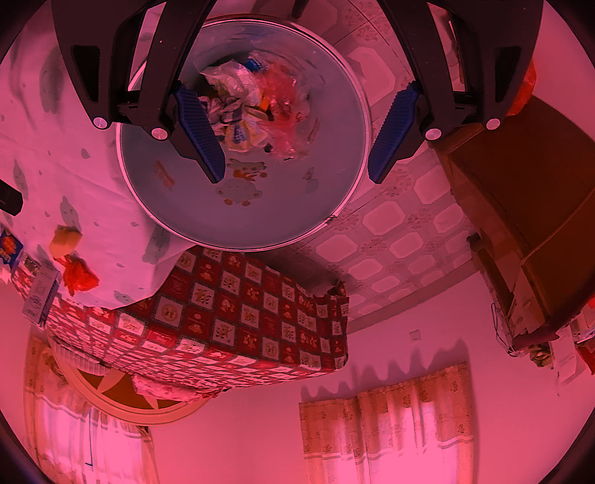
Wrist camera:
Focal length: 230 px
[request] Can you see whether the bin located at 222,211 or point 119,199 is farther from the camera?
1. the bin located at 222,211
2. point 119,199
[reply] 1.
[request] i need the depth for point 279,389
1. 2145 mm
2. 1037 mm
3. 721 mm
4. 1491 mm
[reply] 1.
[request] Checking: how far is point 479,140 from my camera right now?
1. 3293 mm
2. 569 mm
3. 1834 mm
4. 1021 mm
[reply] 2.
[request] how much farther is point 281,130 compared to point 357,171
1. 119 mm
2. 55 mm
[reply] 2.
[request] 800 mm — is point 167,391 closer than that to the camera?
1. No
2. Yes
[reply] 1.
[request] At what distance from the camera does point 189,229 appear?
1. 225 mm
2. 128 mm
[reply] 1.
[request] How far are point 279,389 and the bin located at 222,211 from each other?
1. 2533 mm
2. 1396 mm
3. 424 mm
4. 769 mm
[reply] 1.
